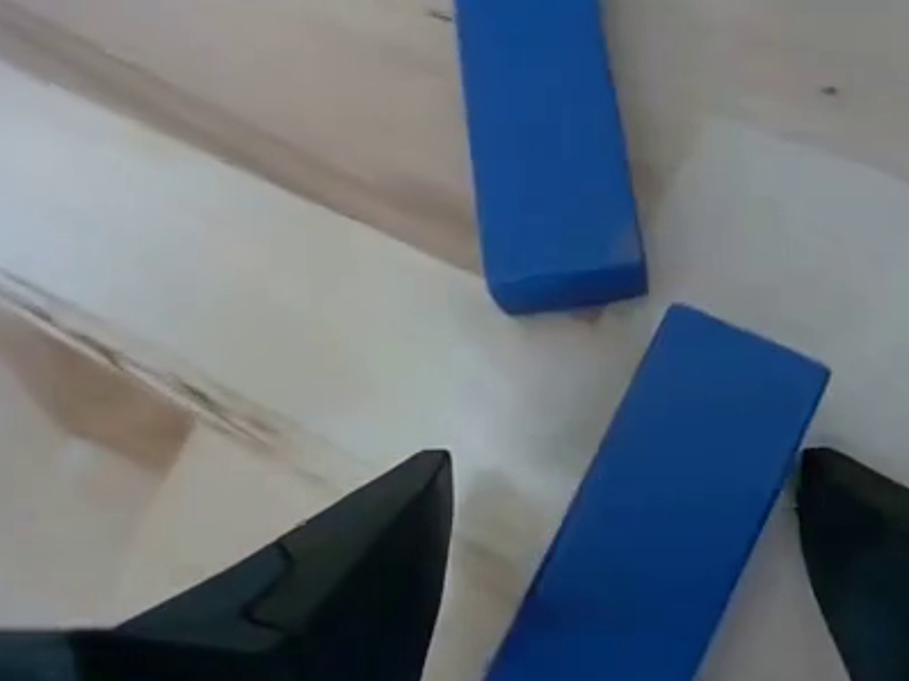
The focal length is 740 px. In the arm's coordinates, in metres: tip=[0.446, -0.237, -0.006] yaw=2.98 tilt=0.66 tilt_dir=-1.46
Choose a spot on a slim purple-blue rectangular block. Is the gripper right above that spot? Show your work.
Slim purple-blue rectangular block: at (599, 657)
Spot straight below the gripper: (635, 487)
Gap right in the picture ≈ -0.003 m
Gap up in the picture ≈ -0.022 m
Picture right, in the arm's axes = (cos(yaw), sin(yaw)) = (cos(2.98), sin(2.98)) = (-0.987, 0.161)
Picture up, in the arm's axes = (-sin(yaw), cos(yaw)) = (-0.161, -0.987)
Move = gap right * picture right + gap up * picture up = -0.003 * (-0.987, 0.161) + (-0.022) * (-0.161, -0.987) = (0.007, 0.021) m
Target = tip + move = (0.446, -0.237) + (0.007, 0.021) = (0.453, -0.216) m
Length of the move = sqrt(0.007^2 + 0.021^2) = 0.022 m
Lined up (within 0.02 m)? 0.022 >= 0.02, so no
